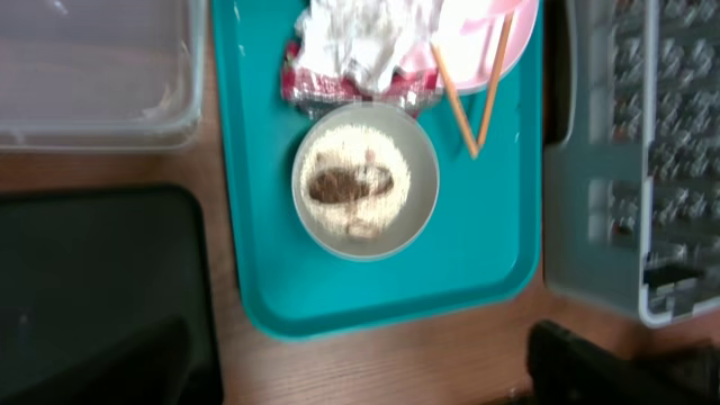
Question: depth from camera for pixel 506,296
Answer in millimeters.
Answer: 374 mm

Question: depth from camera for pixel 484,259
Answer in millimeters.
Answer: 379 mm

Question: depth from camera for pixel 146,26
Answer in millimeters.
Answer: 266 mm

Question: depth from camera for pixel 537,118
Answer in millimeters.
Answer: 366 mm

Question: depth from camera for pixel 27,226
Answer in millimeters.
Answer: 255 mm

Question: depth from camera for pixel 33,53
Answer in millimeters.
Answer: 248 mm

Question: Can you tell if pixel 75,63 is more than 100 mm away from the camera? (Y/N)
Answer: Y

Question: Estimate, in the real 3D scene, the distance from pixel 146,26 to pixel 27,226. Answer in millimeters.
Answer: 166 mm

